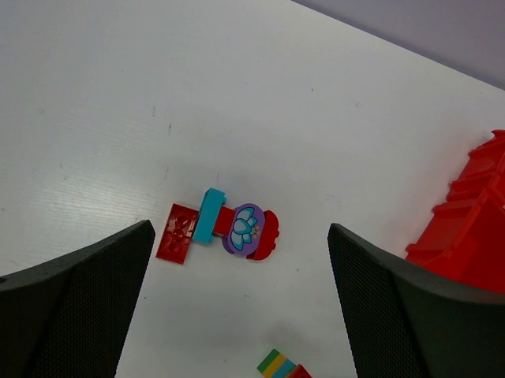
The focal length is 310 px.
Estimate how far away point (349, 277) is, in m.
0.120
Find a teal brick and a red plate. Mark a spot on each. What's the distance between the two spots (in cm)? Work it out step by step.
Teal brick: at (211, 216), depth ≈ 35.6 cm
Red plate: at (179, 231), depth ≈ 35.6 cm
Difference across the image ≈ 4.0 cm
Depth difference = 35.6 − 35.6 = 0.0 cm
Total distance = √(difference across the image² + depth difference²) = √(4.0² + 0.0²) = 4.0 cm
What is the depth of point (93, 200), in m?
0.350
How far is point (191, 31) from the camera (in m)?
0.426
